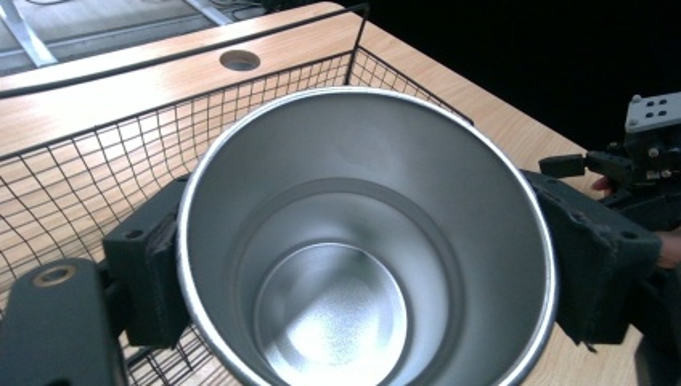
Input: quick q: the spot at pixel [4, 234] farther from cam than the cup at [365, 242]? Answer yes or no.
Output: yes
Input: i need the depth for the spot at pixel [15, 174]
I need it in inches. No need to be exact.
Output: The spot at pixel [15, 174] sits about 11 in away.
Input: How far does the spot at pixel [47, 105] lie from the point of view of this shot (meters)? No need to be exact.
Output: 0.33 m.
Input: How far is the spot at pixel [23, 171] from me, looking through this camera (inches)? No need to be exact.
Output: Close to 11 in.
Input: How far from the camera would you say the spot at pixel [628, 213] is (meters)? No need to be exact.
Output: Maybe 0.27 m.
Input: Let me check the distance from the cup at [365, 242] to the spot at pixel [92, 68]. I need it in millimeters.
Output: Roughly 409 mm.
